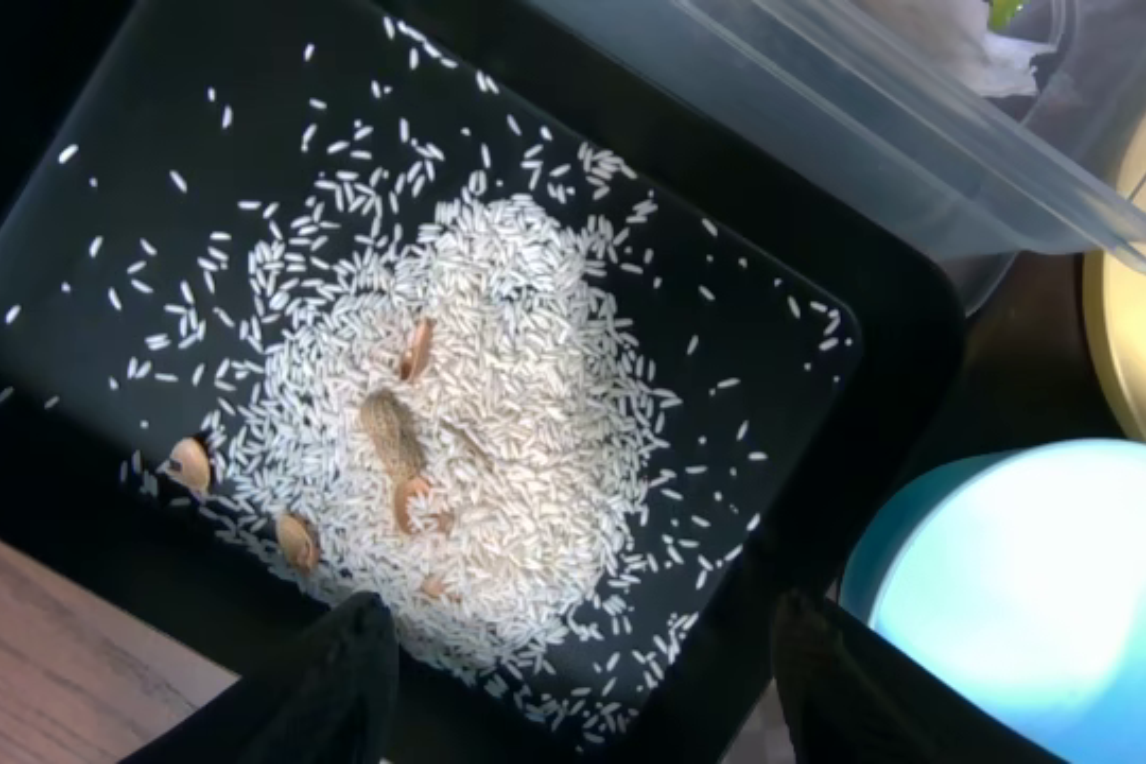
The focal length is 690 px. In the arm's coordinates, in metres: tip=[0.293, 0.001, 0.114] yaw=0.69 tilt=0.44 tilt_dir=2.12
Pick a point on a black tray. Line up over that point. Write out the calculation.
Black tray: at (32, 495)
Where the gripper would land: (548, 487)
Offset right in the picture ≈ -0.145 m
Offset up in the picture ≈ -0.001 m
Picture right, in the arm's axes = (cos(yaw), sin(yaw)) = (cos(0.69), sin(0.69)) = (0.771, 0.637)
Picture up, in the arm's axes = (-sin(yaw), cos(yaw)) = (-0.637, 0.771)
Move = offset right × picture right + offset up × picture up = -0.145 × (0.771, 0.637) + (-0.001) × (-0.637, 0.771) = (-0.111, -0.093) m
Goal = tip + move = (0.293, 0.001) + (-0.111, -0.093) = (0.182, -0.092) m
Distance to move = √((-0.111)² + (-0.093)²) = 0.145 m
Already lined up (within 0.02 m)? 0.145 ≥ 0.02, so no
